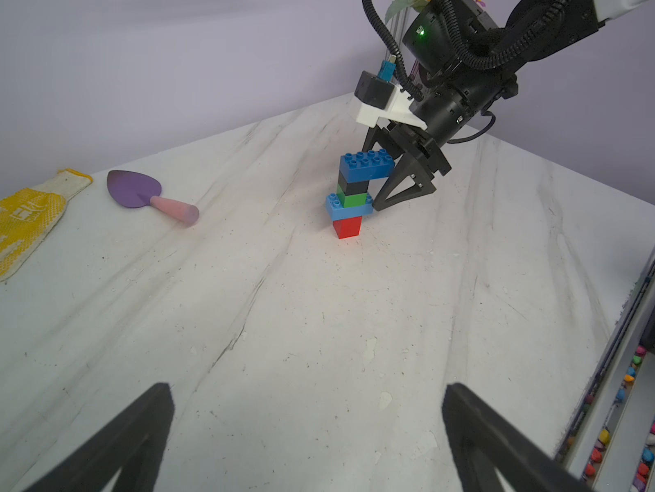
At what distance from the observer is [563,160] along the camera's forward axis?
2.199ft

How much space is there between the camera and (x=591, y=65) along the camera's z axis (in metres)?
0.574

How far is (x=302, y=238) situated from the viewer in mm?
424

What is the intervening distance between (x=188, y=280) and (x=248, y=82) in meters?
0.477

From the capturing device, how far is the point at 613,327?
0.367m

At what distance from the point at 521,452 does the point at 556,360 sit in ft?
1.138

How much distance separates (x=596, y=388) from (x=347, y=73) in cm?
82.1

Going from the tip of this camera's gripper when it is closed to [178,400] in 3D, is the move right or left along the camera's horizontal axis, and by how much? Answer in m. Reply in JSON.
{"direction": "left", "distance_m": 0.144}

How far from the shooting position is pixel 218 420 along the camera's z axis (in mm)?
261

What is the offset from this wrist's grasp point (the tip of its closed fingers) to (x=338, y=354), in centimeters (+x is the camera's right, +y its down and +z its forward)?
(1.6, 6.5, 21.6)

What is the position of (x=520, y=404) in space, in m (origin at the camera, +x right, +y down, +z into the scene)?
(0.198, 0.153, 0.296)

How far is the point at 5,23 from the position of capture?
0.353 metres

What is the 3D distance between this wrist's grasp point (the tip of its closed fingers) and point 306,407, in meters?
0.207

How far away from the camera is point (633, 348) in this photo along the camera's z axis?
0.354 meters

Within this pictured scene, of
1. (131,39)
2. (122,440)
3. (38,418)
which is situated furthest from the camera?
(131,39)

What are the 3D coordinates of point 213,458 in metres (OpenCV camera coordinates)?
(-0.102, 0.176, 0.242)

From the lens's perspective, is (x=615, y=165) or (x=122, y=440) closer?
(x=122, y=440)

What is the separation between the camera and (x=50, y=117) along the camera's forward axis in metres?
0.432

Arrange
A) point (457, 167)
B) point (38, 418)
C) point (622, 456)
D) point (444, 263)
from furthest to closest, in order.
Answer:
point (457, 167), point (444, 263), point (622, 456), point (38, 418)

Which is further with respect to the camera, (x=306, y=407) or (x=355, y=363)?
(x=355, y=363)

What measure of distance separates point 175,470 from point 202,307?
0.152 m

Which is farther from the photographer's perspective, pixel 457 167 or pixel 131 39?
pixel 457 167

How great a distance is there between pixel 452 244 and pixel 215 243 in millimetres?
361

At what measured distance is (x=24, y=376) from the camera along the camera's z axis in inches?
10.58

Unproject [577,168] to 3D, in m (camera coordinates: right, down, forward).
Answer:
(0.569, -0.167, 0.660)

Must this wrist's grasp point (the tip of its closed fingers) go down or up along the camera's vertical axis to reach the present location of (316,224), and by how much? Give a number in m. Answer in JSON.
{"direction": "up", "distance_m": 0.083}

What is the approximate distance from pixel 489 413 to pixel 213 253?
376 millimetres
